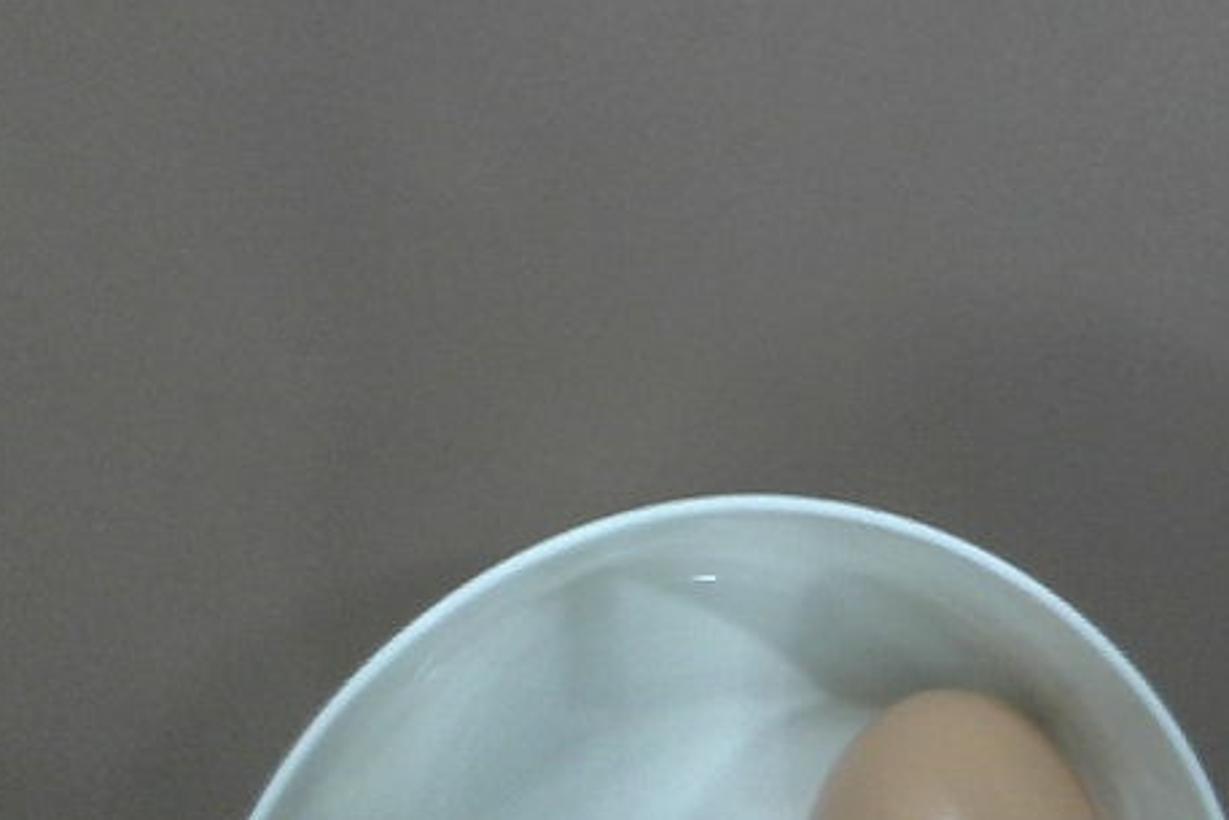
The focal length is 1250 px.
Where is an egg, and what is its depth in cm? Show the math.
Position in the image: (945, 805)
Opposite edges: (821, 794), (1085, 794)
Size in pixels = 1085 − 821 = 264 px
Real size ≈ 3.4 cm
Depth = focal length × real size ÷ size in pixels = 1250 × 3.4 ÷ 264 = 16.1 cm
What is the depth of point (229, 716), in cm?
17.7
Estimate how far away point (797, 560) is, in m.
0.171
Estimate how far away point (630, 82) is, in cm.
19.3
